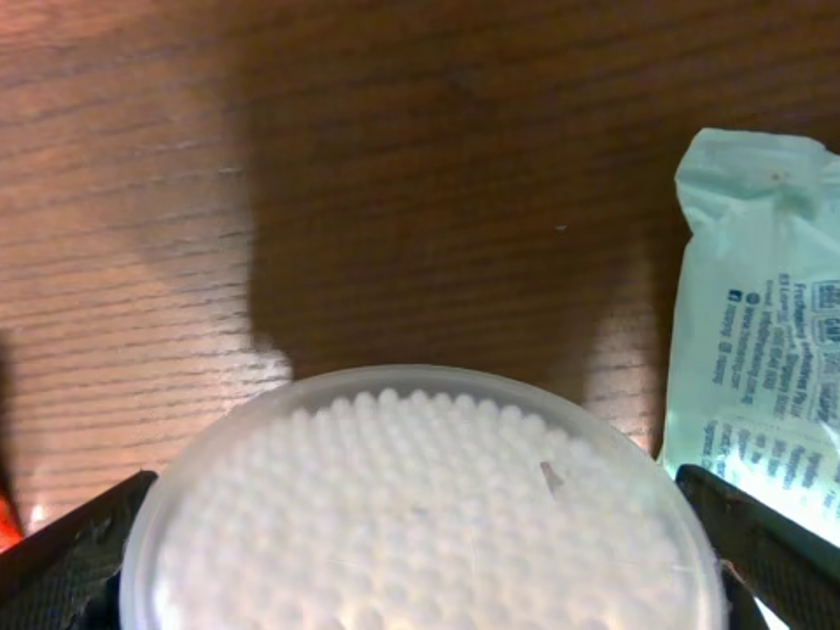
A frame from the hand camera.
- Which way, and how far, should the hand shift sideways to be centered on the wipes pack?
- Right: 2.3 inches
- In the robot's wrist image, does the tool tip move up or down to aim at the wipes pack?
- Up
